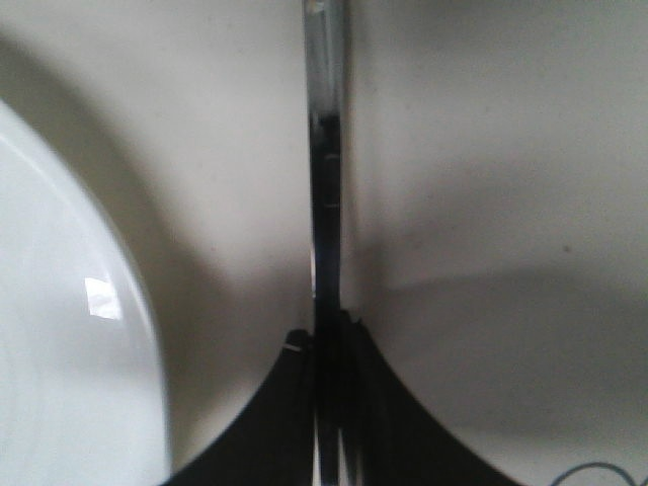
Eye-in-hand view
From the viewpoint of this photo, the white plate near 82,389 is 0.127 metres away.
